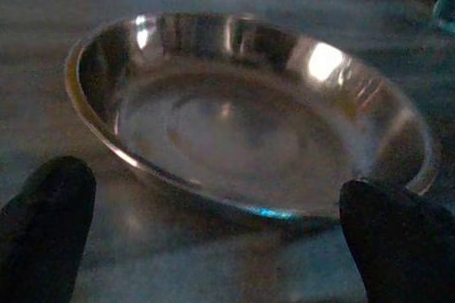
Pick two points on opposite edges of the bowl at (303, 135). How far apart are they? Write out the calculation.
Real size ≈ 14.7 cm
Edge pixels: (67, 59), (433, 178)
Apparent size = √((433 − 67)² + (178 − 59)²) = 385 px
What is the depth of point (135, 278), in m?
0.11
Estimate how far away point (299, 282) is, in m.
0.12
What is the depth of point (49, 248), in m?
0.07
